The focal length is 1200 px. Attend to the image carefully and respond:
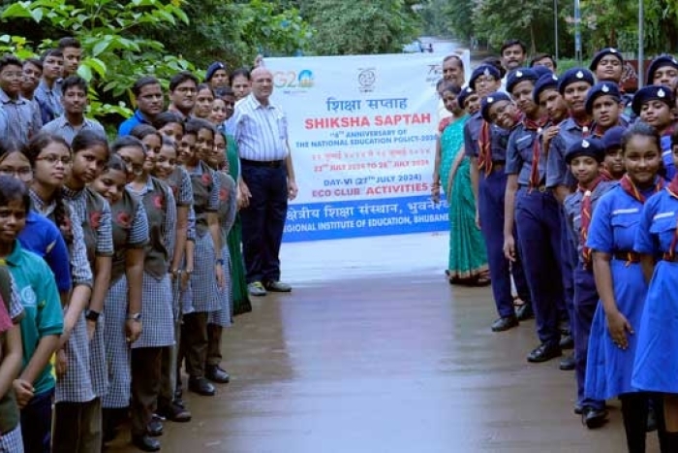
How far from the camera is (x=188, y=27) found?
1356cm

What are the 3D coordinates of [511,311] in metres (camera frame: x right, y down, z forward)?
(1.20, 0.59, 8.29)

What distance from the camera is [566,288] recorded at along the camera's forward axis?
6781 mm

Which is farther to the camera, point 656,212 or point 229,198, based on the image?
point 229,198

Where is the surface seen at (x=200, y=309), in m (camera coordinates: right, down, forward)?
(-0.76, 0.46, 6.58)

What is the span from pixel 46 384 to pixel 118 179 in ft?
4.32

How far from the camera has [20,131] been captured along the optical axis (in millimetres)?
7582

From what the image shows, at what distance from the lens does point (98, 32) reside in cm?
852

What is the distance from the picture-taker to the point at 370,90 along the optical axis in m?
12.7

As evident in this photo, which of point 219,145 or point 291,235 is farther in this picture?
point 291,235

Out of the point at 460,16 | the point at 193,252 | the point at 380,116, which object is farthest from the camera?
the point at 460,16

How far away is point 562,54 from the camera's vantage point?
35.8 metres

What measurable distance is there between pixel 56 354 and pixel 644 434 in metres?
2.49

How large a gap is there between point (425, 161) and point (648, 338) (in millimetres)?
8137

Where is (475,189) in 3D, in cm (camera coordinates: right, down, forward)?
(103, -28, 910)

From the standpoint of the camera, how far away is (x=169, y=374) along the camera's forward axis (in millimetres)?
6039

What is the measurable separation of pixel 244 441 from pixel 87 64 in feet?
9.11

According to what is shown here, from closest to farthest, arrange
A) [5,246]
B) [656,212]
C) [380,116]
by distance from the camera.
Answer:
[5,246] < [656,212] < [380,116]

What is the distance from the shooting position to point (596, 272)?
514 centimetres

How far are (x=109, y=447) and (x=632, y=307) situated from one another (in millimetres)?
2531

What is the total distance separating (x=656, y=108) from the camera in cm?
593

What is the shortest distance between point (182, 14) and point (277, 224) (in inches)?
94.7

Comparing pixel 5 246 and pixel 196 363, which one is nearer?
pixel 5 246
